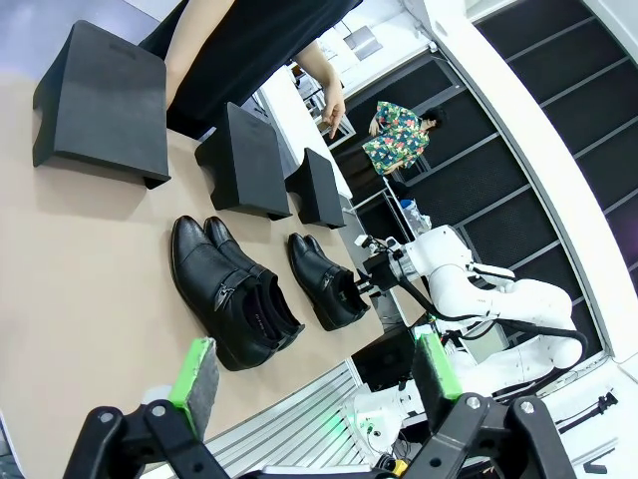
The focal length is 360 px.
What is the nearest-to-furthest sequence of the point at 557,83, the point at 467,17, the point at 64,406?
the point at 64,406 < the point at 557,83 < the point at 467,17

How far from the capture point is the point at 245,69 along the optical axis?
2.652 feet

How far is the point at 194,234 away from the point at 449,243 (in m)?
0.548

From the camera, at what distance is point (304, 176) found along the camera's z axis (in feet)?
3.657

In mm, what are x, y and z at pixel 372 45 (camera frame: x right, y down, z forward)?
(838, -3095, 4993)

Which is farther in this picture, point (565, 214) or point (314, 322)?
point (565, 214)

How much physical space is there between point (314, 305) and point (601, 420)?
342.6 centimetres

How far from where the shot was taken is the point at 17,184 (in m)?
0.344

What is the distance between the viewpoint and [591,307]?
3699mm

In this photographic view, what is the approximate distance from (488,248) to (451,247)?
4.341 metres

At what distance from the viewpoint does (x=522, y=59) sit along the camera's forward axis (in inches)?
158.29

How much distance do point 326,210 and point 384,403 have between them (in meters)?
0.635

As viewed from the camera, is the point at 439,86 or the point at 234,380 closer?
the point at 234,380

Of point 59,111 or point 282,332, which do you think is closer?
point 59,111

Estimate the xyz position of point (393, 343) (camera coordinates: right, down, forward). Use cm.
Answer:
(46.8, 61.6, 217.2)

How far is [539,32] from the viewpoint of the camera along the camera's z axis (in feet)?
12.629

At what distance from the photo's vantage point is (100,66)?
16.95 inches

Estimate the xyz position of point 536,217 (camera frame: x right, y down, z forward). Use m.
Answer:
(2.956, -0.378, 4.276)

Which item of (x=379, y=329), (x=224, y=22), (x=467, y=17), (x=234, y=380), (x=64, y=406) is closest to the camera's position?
(x=64, y=406)

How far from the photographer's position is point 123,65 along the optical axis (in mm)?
477

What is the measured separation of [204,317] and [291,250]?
0.435 m

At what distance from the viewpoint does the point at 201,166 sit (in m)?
0.766

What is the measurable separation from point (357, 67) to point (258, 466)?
5677mm
